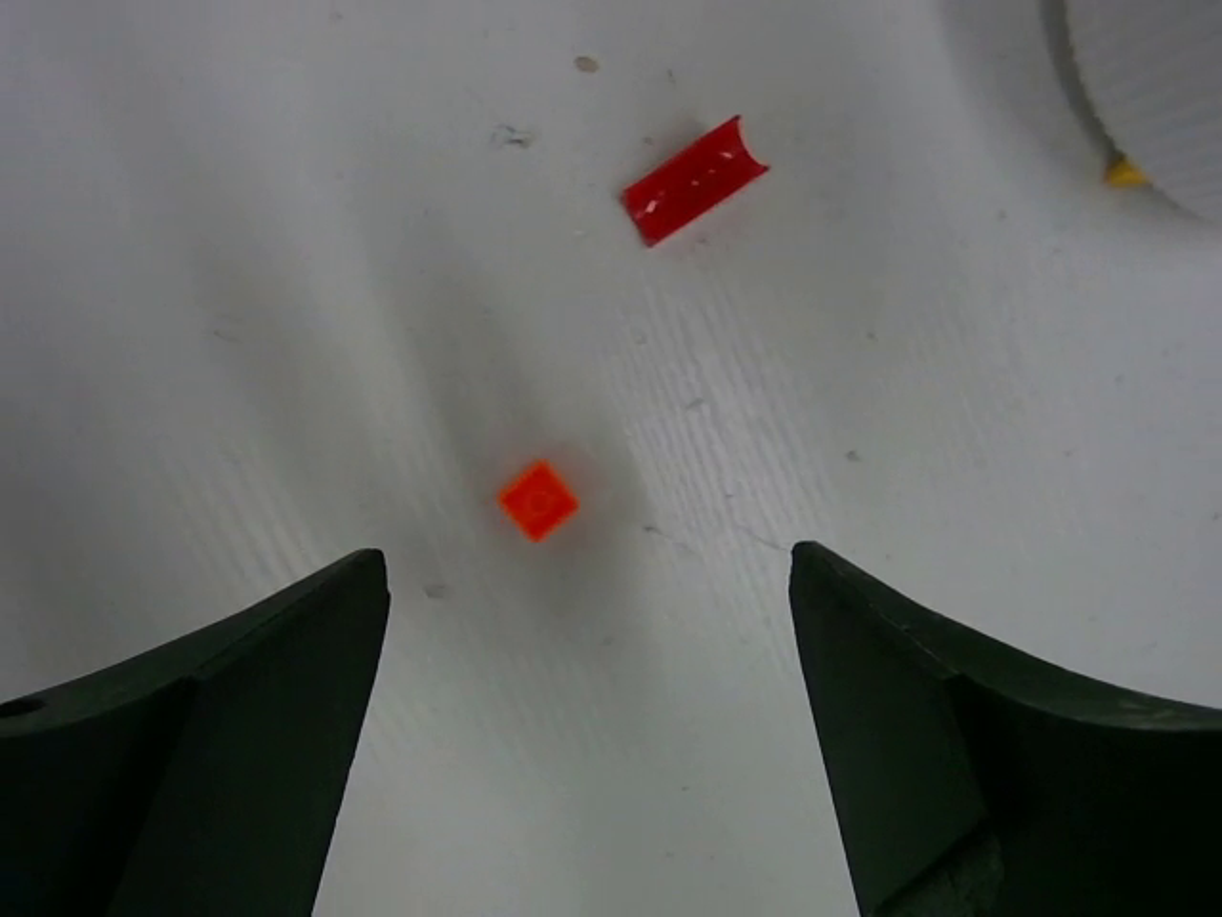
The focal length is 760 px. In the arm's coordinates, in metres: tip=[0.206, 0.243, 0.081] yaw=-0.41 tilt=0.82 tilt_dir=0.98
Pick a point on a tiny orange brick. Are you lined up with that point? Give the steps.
Tiny orange brick: at (537, 501)
Spot straight below the gripper: (559, 523)
Error right in the image ≈ -0.006 m
Error up in the image ≈ 0.005 m
Image right, in the arm's axes = (cos(yaw), sin(yaw)) = (cos(-0.41), sin(-0.41)) = (0.917, -0.399)
Image up, in the arm's axes = (-sin(yaw), cos(yaw)) = (0.399, 0.917)
Move = error right * image right + error up * image up = -0.006 * (0.917, -0.399) + 0.005 * (0.399, 0.917) = (-0.004, 0.007) m
Goal = tip + move = (0.206, 0.243) + (-0.004, 0.007) = (0.202, 0.250) m
Length of the move = sqrt((-0.004)^2 + 0.007^2) = 0.008 m
Lined up (within 0.02 m)? 0.008 < 0.02, so yes
